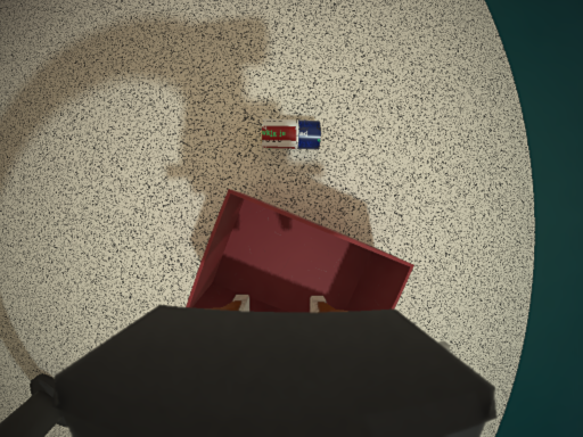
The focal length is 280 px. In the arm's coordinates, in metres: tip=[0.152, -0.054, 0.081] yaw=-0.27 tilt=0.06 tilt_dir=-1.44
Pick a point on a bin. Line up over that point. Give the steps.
Bin: pixel (290, 263)
Going straight down, the gripper lands at: (278, 271)
Gap right in the picture ≈ 0.011 m
Gap up in the picture ≈ 0.008 m
Picture right, in the arm's axes = (cos(yaw), sin(yaw)) = (cos(-0.27), sin(-0.27)) = (0.964, -0.267)
Picture up, in the arm's axes = (-sin(yaw), cos(yaw)) = (0.267, 0.964)
Move = gap right × picture right + gap up × picture up = 0.011 × (0.964, -0.267) + 0.008 × (0.267, 0.964) = (0.013, 0.005) m
Target = tip + move = (0.152, -0.054) + (0.013, 0.005) = (0.165, -0.049) m
Distance to move = √(0.013² + 0.005²) = 0.014 m
Lined up already (within 0.02 m)? 0.014 < 0.02, so yes
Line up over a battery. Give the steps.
Battery: pixel (290, 134)
Going straight down, the gripper lands at: (278, 271)
Gap right in the picture ≈ 0.008 m
Gap up in the picture ≈ 0.121 m
Picture right, in the arm's axes = (cos(yaw), sin(yaw)) = (cos(-0.27), sin(-0.27)) = (0.964, -0.267)
Picture up, in the arm's axes = (-sin(yaw), cos(yaw)) = (0.267, 0.964)
Move = gap right × picture right + gap up × picture up = 0.008 × (0.964, -0.267) + 0.121 × (0.267, 0.964) = (0.040, 0.115) m
Target = tip + move = (0.152, -0.054) + (0.040, 0.115) = (0.192, 0.061) m
Distance to move = √(0.040² + 0.115²) = 0.122 m
Lined up already (within 0.02 m)? 0.122 ≥ 0.02, so no
